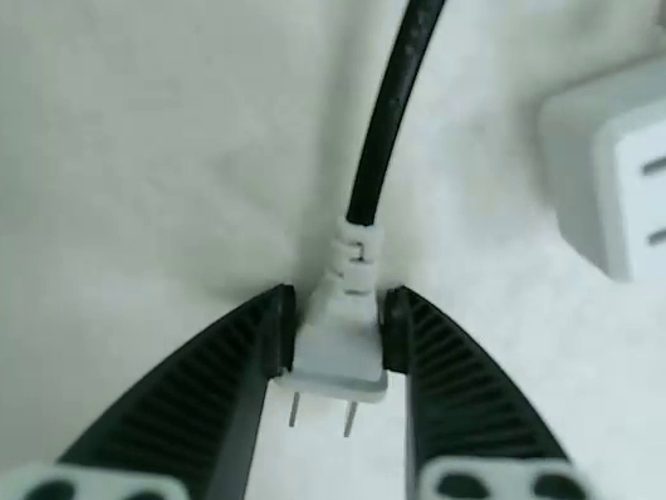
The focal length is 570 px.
**Is pixel [551, 420] less than 0.32 metres from the camera? Reply YES or NO.**
YES.

**Is the two-prong plug at [344, 349] less than 0.19 metres from the camera? Reply YES or NO.**
YES.

**Is the outlet socket at [641, 180] less than 0.04 metres from the camera? Reply YES or NO.**
NO.

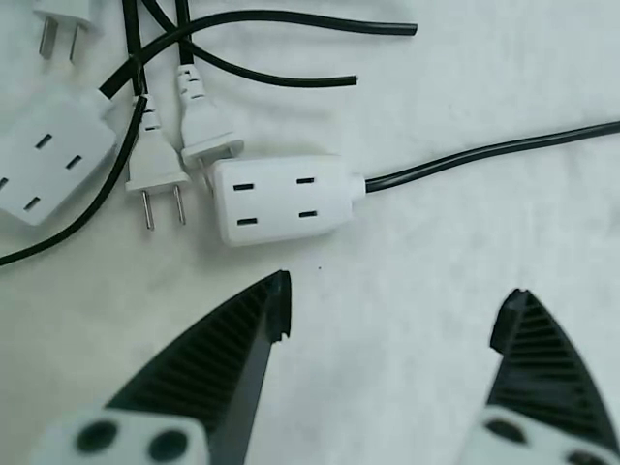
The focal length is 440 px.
**Is the two-prong plug at [156, 174] less than 0.3 metres from the camera? Reply YES or NO.**
YES.

**Is pixel [573, 43] less than 0.3 metres from the camera? Reply YES or NO.**
YES.

**Is the white outlet block at [280, 200] less than 0.2 metres from the camera? Reply YES or NO.**
YES.

